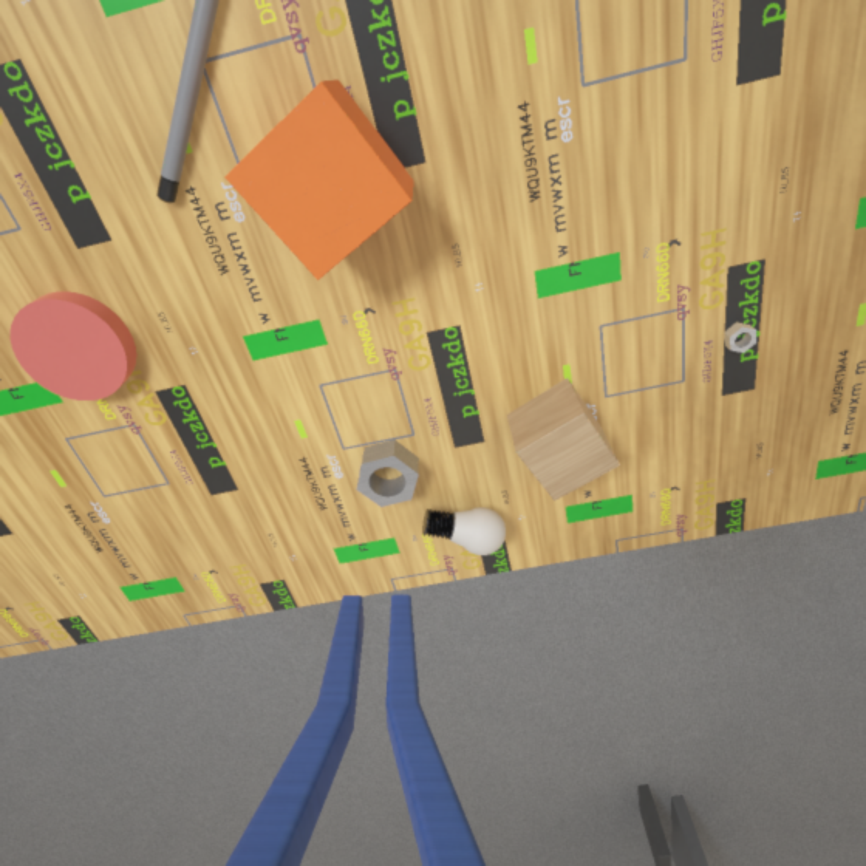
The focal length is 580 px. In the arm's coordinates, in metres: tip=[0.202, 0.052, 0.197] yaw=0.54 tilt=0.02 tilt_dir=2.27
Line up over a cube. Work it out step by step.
Cube: pixel (323, 178)
Where the gripper would land: (402, 311)
Gap right in the image: about -0.027 m
Gap up in the image: about 0.068 m
Image right, in the arm's axes = (cos(yaw), sin(yaw)) = (cos(0.54), sin(0.54)) = (0.858, 0.514)
Image up, in the arm's axes = (-sin(yaw), cos(yaw)) = (-0.514, 0.858)
Move = gap right * image right + gap up * image up = -0.027 * (0.858, 0.514) + 0.068 * (-0.514, 0.858) = (-0.058, 0.044) m
Target = tip + move = (0.202, 0.052) + (-0.058, 0.044) = (0.144, 0.096) m
Length of the move = sqrt((-0.058)^2 + 0.044^2) = 0.073 m
Lined up to begin with (within 0.02 m)? 0.073 >= 0.02, so no
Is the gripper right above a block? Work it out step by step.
Block: pixel (560, 439)
Where the gripper would land: (402, 311)
Gap right in the image: about 0.078 m
Gap up in the image: about -0.053 m
Image right, in the arm's axes = (cos(yaw), sin(yaw)) = (cos(0.54), sin(0.54)) = (0.858, 0.514)
Image up, in the arm's axes = (-sin(yaw), cos(yaw)) = (-0.514, 0.858)
Move = gap right * image right + gap up * image up = 0.078 * (0.858, 0.514) + (-0.053) * (-0.514, 0.858) = (0.094, -0.005) m
Target = tip + move = (0.202, 0.052) + (0.094, -0.005) = (0.296, 0.047) m
Length of the move = sqrt(0.094^2 + (-0.005)^2) = 0.094 m
Lined up (within 0.02 m)? 0.094 >= 0.02, so no
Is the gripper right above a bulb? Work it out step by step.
Bulb: pixel (467, 529)
Where the gripper would land: (402, 311)
Gap right in the image: about 0.037 m
Gap up in the image: about -0.126 m
Image right, in the arm's axes = (cos(yaw), sin(yaw)) = (cos(0.54), sin(0.54)) = (0.858, 0.514)
Image up, in the arm's axes = (-sin(yaw), cos(yaw)) = (-0.514, 0.858)
Move = gap right * image right + gap up * image up = 0.037 * (0.858, 0.514) + (-0.126) * (-0.514, 0.858) = (0.097, -0.089) m
Target = tip + move = (0.202, 0.052) + (0.097, -0.089) = (0.299, -0.037) m
Length of the move = sqrt(0.097^2 + (-0.089)^2) = 0.132 m
Lined up (within 0.02 m)? 0.132 >= 0.02, so no
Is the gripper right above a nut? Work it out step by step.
Nut: pixel (384, 486)
Where the gripper would land: (402, 311)
Gap right in the image: about -0.013 m
Gap up in the image: about -0.105 m
Image right, in the arm's axes = (cos(yaw), sin(yaw)) = (cos(0.54), sin(0.54)) = (0.858, 0.514)
Image up, in the arm's axes = (-sin(yaw), cos(yaw)) = (-0.514, 0.858)
Move = gap right * image right + gap up * image up = -0.013 * (0.858, 0.514) + (-0.105) * (-0.514, 0.858) = (0.043, -0.097) m
Target = tip + move = (0.202, 0.052) + (0.043, -0.097) = (0.245, -0.045) m
Length of the move = sqrt(0.043^2 + (-0.097)^2) = 0.106 m
Lined up (within 0.02 m)? 0.106 >= 0.02, so no
